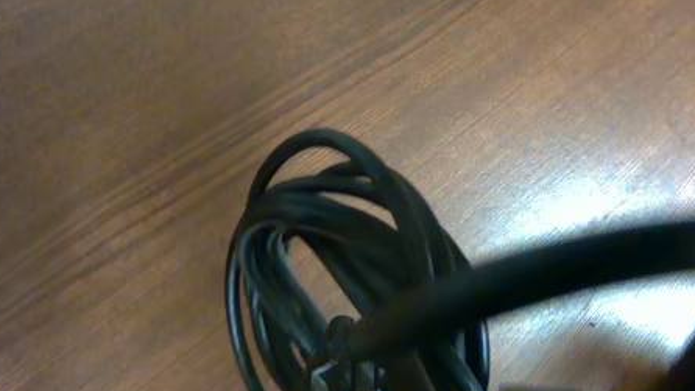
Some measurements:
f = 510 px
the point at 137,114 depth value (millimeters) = 329
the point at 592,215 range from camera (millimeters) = 379
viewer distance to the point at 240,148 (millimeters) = 337
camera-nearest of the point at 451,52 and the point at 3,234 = point at 3,234
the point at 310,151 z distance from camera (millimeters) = 345
